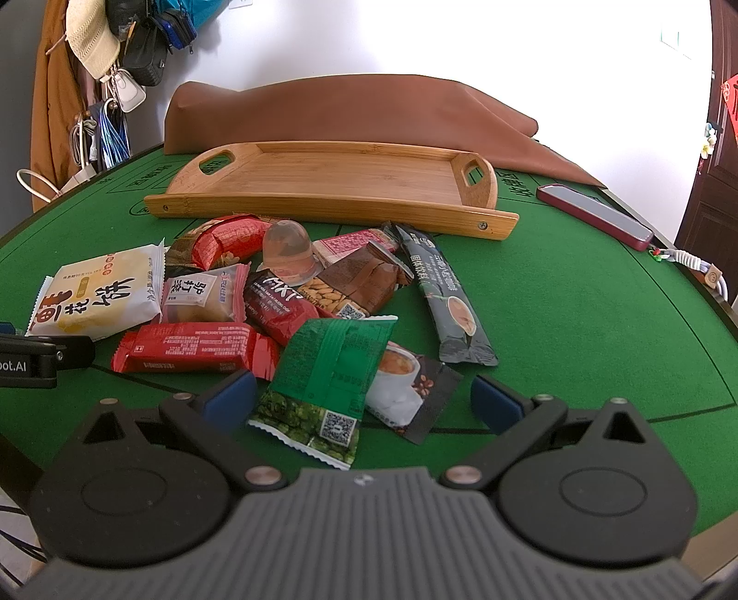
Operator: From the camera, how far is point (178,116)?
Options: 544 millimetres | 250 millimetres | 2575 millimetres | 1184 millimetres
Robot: 544 millimetres
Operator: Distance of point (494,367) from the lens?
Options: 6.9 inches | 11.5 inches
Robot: 6.9 inches
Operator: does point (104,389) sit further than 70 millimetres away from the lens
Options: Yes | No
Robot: Yes
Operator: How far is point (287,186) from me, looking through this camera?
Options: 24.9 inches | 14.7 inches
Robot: 14.7 inches
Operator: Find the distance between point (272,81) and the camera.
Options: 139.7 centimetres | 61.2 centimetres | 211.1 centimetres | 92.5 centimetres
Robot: 92.5 centimetres
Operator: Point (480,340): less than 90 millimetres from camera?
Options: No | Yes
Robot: No
